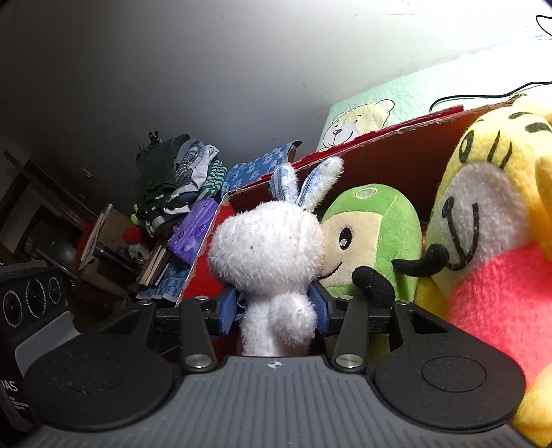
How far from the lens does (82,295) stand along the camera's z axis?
2.94 meters

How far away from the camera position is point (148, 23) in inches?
17.72

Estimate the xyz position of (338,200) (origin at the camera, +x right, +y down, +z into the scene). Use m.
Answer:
(0.040, -0.015, 0.162)

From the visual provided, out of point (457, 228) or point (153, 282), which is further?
point (153, 282)

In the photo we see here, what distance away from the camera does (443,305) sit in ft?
0.36

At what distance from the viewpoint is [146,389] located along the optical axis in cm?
4.1

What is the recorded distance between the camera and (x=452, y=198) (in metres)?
0.10

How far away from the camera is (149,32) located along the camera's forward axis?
47.6cm

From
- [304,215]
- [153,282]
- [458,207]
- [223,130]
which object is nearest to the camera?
[458,207]

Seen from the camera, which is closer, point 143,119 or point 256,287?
point 256,287

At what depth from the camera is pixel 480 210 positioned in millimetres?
83

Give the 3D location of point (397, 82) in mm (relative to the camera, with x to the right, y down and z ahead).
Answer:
(245, -288, 423)

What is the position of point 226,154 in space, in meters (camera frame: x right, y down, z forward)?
(-0.164, -0.230, 0.820)

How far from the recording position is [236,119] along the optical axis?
0.68 m

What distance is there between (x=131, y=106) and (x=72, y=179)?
1274mm

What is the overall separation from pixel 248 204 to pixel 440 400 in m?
0.24

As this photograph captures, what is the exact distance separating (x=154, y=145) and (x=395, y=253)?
88.3cm

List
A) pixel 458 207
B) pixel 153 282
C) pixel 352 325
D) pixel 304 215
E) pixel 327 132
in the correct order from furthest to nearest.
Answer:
pixel 153 282 → pixel 327 132 → pixel 304 215 → pixel 458 207 → pixel 352 325

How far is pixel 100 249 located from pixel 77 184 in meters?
1.24

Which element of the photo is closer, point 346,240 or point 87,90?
point 346,240

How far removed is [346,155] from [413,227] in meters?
0.07

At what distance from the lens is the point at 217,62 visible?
534 millimetres

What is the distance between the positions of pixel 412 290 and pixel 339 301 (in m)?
0.06
